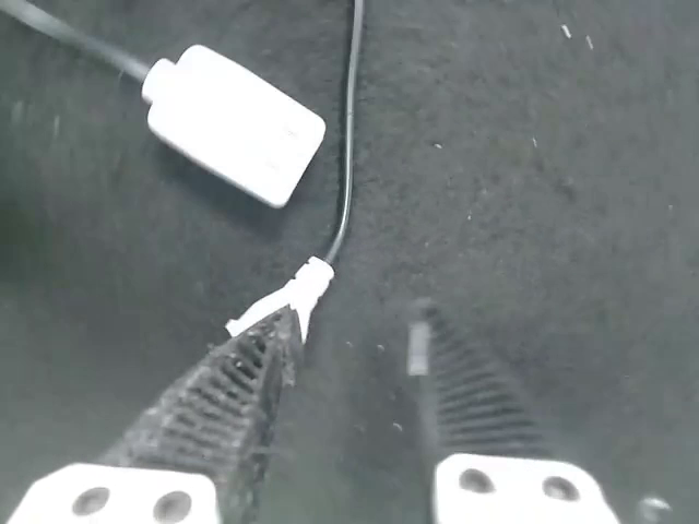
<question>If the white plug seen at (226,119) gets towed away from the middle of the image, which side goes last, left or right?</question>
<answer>right</answer>
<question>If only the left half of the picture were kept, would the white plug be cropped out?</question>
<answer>no</answer>
